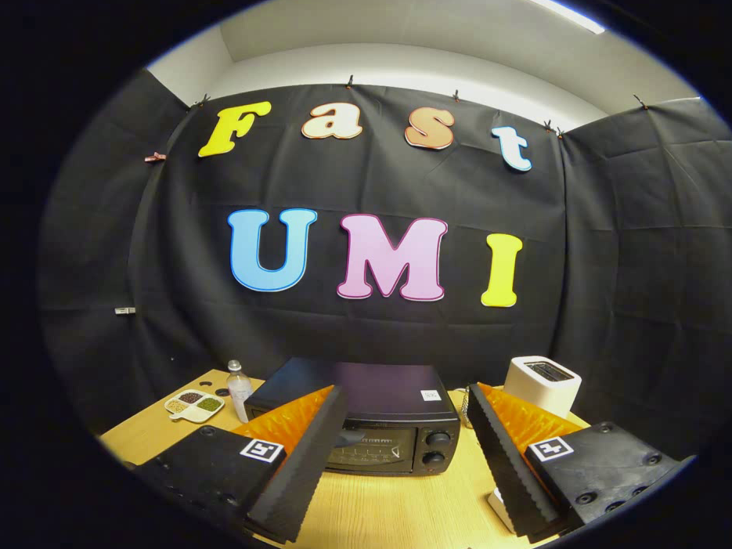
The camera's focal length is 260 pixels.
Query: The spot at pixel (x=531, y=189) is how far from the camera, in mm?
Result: 893
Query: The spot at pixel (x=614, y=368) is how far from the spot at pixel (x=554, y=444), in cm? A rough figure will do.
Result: 114
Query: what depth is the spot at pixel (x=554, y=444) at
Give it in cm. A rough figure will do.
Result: 5
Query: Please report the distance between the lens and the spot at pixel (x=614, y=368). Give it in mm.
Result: 598
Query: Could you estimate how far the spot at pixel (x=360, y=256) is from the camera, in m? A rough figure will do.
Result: 0.86
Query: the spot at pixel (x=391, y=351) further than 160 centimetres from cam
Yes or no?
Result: No
